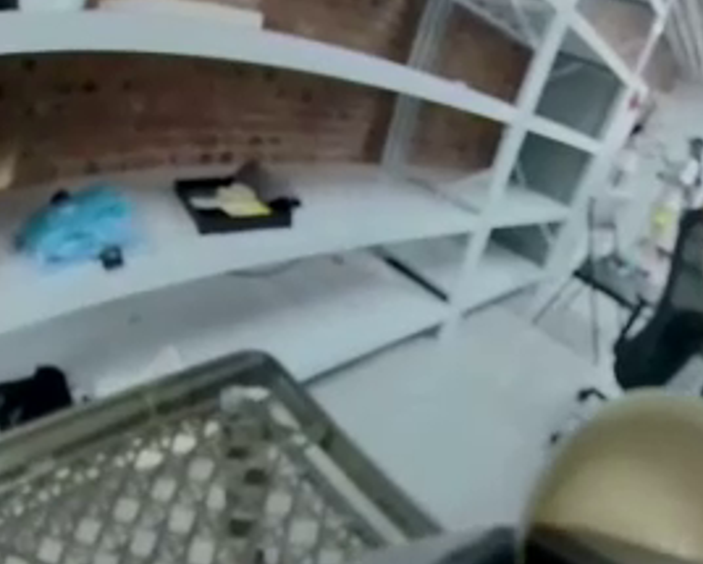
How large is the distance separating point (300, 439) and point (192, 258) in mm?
521

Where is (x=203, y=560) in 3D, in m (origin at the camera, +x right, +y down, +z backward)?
(-0.153, 0.240, -0.328)

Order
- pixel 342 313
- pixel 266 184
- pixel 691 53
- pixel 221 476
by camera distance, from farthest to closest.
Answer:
pixel 691 53
pixel 342 313
pixel 266 184
pixel 221 476

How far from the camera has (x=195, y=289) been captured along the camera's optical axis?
1509mm

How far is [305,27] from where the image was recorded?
137.4 cm

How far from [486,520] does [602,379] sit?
1.12m

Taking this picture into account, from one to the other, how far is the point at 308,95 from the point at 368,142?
0.38 m

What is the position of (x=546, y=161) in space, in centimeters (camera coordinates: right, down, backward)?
(115.7, -79.8, -223.7)

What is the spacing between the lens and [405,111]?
175.1 centimetres

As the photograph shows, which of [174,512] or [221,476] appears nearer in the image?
[174,512]

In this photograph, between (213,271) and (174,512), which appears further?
(213,271)

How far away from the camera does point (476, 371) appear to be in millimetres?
1608

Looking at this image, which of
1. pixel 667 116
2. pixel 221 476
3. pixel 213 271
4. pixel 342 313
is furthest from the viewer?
pixel 667 116

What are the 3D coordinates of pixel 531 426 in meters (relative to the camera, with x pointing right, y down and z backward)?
(0.669, 0.567, -1.359)

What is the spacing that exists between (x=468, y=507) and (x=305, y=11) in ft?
5.65

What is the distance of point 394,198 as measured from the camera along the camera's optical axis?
1473 millimetres

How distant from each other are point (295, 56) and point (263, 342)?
2.775 ft

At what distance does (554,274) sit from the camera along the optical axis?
2.33m

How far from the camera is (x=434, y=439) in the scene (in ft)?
4.17

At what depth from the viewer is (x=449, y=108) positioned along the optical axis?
2.01 meters

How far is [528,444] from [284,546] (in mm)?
1214

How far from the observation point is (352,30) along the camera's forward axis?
1.48m

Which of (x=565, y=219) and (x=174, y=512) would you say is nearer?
(x=174, y=512)
